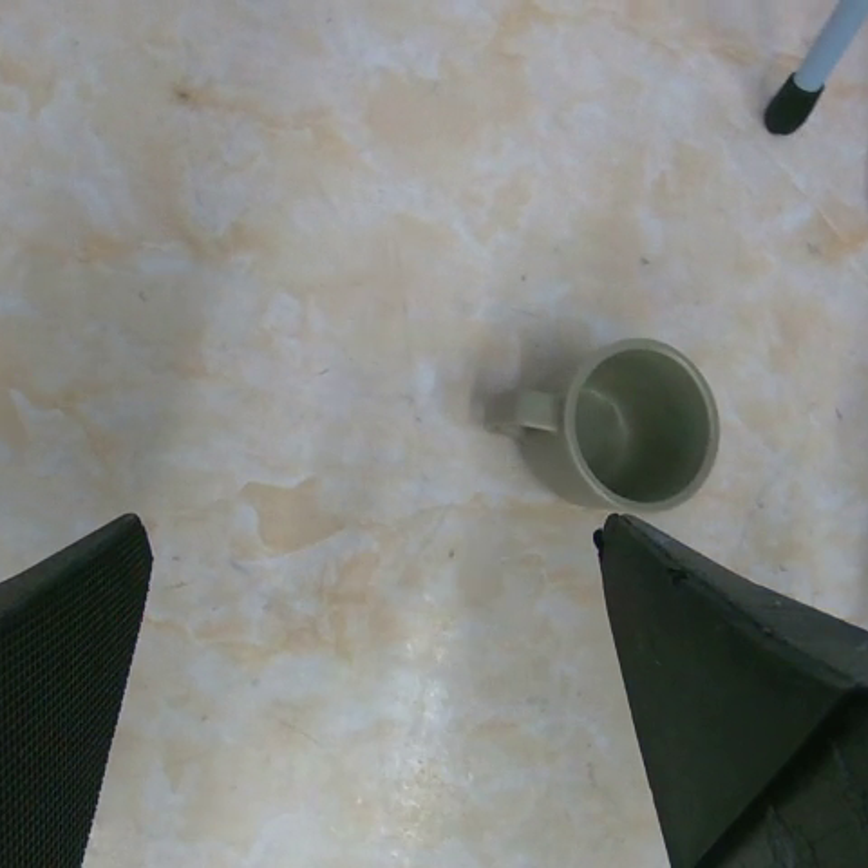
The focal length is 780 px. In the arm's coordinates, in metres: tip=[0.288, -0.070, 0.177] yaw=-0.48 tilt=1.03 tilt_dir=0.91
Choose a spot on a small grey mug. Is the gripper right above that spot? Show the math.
Small grey mug: pixel (613, 433)
Going straight down, the gripper lands at: (251, 537)
Offset right in the picture ~ 0.153 m
Offset up in the picture ~ 0.046 m
Picture right, in the arm's axes = (cos(yaw), sin(yaw)) = (cos(-0.48), sin(-0.48)) = (0.887, -0.462)
Picture up, in the arm's axes = (-sin(yaw), cos(yaw)) = (0.462, 0.887)
Move = offset right * picture right + offset up * picture up = 0.153 * (0.887, -0.462) + 0.046 * (0.462, 0.887) = (0.157, -0.030) m
Target = tip + move = (0.288, -0.070) + (0.157, -0.030) = (0.445, -0.100) m
Distance to move = sqrt(0.157**2 + (-0.030)**2) = 0.160 m
Lined up (within 0.02 m)? 0.160 >= 0.02, so no
